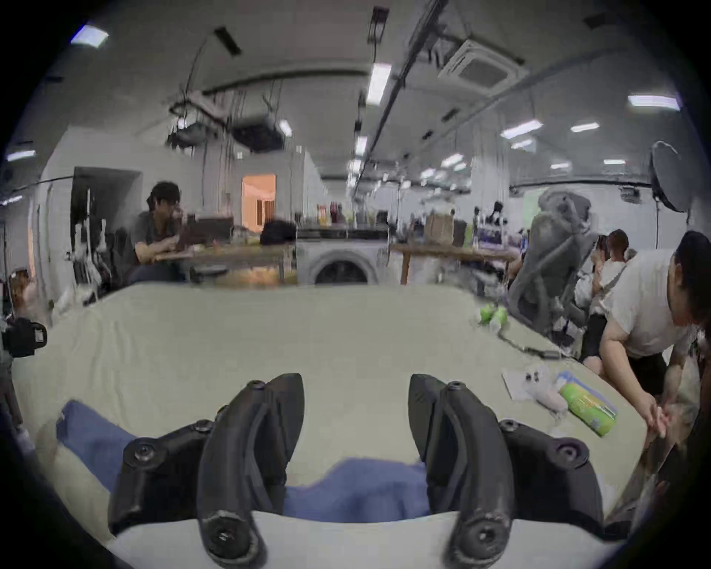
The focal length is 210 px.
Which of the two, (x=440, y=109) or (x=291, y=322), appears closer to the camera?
(x=291, y=322)

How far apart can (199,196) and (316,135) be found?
4389 mm

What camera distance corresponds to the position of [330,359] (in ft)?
1.467

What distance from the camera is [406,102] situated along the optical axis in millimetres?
4876

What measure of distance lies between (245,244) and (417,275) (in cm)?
319.9

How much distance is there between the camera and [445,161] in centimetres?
642.2

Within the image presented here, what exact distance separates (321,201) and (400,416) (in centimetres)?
761.3

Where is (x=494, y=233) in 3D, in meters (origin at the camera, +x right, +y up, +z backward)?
(1.246, 0.456, -1.587)

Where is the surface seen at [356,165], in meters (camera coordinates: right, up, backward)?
(0.037, 4.378, -6.935)

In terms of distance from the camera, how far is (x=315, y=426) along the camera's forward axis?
10.68 inches

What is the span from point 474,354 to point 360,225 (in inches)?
42.01

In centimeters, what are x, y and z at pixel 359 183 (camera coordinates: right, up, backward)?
(13.3, 371.8, -719.7)

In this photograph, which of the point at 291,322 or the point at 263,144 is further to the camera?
the point at 263,144

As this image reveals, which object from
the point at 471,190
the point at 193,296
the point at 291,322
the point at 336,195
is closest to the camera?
the point at 291,322

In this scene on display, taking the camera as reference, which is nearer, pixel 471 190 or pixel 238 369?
pixel 238 369

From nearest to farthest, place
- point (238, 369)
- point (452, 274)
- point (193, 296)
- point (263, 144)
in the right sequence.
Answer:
point (238, 369) < point (193, 296) < point (452, 274) < point (263, 144)

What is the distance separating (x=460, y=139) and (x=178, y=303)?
8062mm

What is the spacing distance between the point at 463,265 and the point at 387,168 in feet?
15.855

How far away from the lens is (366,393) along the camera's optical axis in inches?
13.63

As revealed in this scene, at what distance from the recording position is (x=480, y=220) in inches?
177.81

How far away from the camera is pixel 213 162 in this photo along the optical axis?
14.219 feet

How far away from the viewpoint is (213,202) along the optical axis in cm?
467.4

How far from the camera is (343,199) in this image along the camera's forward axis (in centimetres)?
720.6
